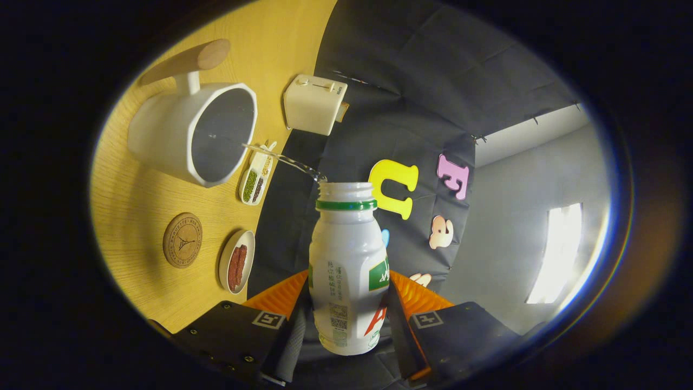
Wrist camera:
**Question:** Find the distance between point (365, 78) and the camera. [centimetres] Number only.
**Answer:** 89.5

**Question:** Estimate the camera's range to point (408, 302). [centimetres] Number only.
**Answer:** 8.7

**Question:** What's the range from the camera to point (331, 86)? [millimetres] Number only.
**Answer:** 495

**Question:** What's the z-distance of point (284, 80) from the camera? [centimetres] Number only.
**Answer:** 40.6

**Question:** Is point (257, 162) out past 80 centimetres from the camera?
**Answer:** No

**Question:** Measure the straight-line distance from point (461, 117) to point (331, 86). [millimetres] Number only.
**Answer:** 1193

